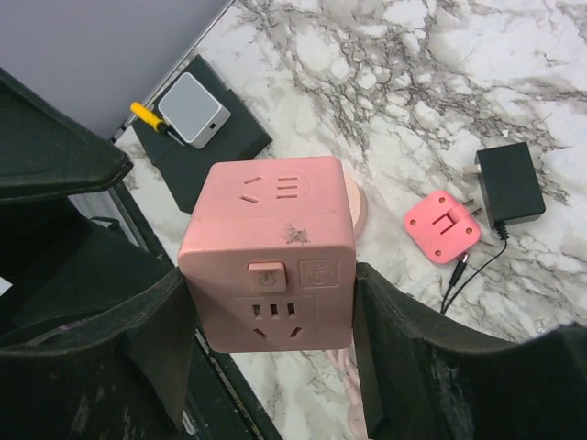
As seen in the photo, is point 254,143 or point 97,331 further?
point 254,143

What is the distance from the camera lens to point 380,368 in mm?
110

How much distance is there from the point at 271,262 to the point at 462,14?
1.456ft

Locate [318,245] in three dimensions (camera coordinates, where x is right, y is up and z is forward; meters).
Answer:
(0.007, -0.007, 0.114)

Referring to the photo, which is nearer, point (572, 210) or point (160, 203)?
point (572, 210)

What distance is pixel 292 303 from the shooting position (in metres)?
0.130

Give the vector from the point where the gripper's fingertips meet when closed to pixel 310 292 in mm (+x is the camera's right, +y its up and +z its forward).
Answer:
(11, -5, -24)

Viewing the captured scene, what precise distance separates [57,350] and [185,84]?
0.516 metres

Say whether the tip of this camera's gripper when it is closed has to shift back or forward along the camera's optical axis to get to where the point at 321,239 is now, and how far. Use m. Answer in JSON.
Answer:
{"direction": "back", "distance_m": 0.033}

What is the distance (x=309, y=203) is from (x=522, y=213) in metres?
0.275

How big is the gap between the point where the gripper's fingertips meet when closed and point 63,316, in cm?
11.6

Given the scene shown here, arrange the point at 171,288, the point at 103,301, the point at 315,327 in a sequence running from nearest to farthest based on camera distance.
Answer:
the point at 171,288 < the point at 315,327 < the point at 103,301

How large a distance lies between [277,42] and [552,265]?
0.447m

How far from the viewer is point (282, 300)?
12.7 cm

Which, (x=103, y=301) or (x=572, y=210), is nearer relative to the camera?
(x=103, y=301)

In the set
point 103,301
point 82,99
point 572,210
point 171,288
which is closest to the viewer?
point 171,288

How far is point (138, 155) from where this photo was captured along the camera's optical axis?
0.593 meters

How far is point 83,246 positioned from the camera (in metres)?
0.196

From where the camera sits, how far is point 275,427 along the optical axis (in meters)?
0.401

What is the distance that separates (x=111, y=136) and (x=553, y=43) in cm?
68.9

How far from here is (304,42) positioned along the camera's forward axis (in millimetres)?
503

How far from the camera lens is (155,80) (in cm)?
65.5

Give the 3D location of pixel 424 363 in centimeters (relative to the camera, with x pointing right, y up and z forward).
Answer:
(2.7, -2.9, 7.5)

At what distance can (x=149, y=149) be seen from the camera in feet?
1.804

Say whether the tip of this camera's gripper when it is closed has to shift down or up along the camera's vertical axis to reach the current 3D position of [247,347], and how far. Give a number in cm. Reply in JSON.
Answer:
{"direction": "down", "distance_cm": 3.1}

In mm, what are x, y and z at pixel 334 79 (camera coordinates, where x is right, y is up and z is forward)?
(50, 188, 470)

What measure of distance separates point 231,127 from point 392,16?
252 mm
